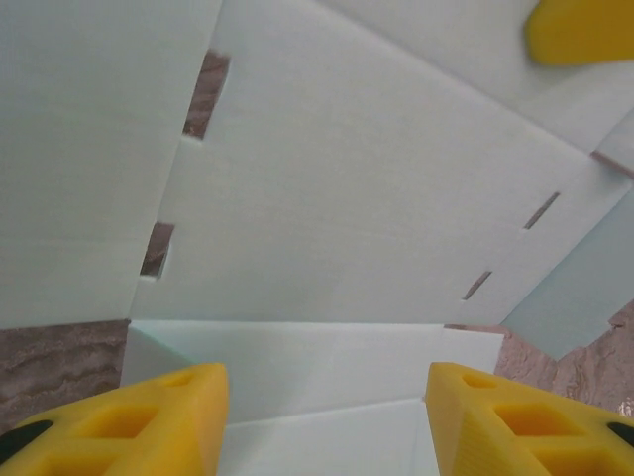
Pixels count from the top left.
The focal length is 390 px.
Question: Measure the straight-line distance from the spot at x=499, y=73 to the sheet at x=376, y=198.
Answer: 0.049 m

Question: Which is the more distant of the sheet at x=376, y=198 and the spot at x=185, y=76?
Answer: The sheet at x=376, y=198

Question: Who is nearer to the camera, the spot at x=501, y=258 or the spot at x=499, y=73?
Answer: The spot at x=499, y=73

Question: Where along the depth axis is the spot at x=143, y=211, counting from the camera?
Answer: 0.089 m

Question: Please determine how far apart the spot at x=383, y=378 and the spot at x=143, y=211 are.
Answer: 0.133 m

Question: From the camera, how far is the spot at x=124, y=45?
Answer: 0.067 m

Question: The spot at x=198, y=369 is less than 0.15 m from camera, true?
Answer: Yep

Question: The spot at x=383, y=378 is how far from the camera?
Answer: 0.177 m

